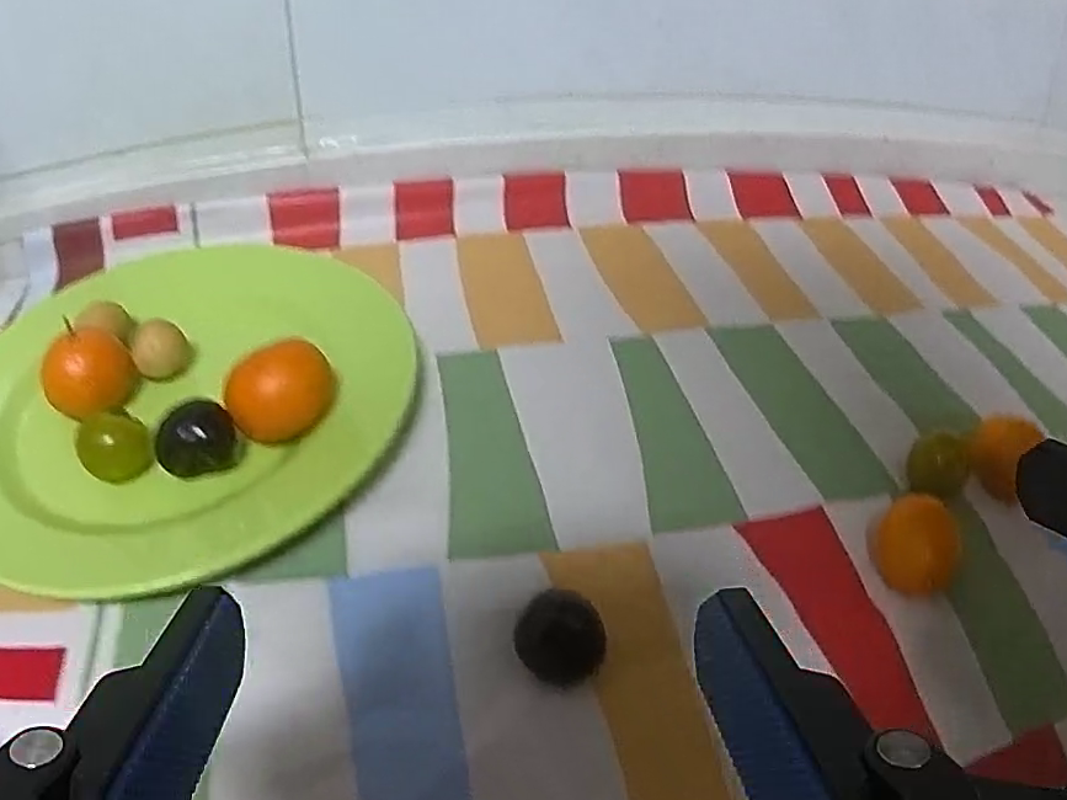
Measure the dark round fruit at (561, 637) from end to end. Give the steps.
Real size ≈ 2.5 cm
Edges: (529, 670), (592, 607)
Size in pixels = √((592 − 529)² + (670 − 607)²) = 89 px
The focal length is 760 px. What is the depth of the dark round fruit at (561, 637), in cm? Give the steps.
Depth = focal length × real size / size in pixels = 760 × 2.5 / 89 = 21.3 cm
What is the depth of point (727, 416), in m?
0.29
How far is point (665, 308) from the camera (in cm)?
35.6
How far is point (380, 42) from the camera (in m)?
0.39
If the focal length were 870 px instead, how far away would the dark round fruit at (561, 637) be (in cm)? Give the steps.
Depth = focal length × real size / size in pixels = 870 × 2.5 / 89 = 24.4 cm
